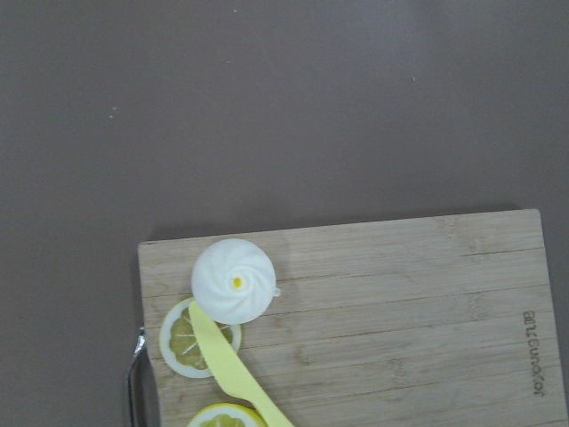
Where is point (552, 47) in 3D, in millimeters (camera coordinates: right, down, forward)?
(247, -156, 380)

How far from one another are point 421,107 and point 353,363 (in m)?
0.222

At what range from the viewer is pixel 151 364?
0.300 meters

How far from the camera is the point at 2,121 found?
315 millimetres

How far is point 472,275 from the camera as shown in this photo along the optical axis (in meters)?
0.339

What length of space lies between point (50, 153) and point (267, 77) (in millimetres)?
180

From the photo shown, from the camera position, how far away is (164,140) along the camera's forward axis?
32.9 cm

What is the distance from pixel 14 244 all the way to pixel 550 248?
43.8cm

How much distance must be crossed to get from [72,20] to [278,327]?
0.293 metres

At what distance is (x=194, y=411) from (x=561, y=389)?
11.71 inches

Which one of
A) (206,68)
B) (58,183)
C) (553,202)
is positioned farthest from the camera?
(553,202)

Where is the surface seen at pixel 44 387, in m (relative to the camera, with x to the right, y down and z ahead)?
(-0.176, 0.126, 0.302)

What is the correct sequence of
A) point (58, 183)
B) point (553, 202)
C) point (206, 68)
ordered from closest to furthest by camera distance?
point (58, 183) → point (206, 68) → point (553, 202)

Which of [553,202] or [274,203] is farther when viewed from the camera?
[553,202]

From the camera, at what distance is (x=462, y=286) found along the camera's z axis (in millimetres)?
337

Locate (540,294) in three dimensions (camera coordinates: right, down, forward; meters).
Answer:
(0.214, 0.066, 0.346)

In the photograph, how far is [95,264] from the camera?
0.314 metres

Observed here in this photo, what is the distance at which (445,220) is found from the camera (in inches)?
13.38

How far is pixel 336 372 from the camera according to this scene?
1.041ft

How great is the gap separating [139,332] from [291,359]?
11.7 centimetres

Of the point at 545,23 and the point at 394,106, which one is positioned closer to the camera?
the point at 394,106

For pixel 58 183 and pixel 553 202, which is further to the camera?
pixel 553 202

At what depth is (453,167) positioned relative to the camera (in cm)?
35.7
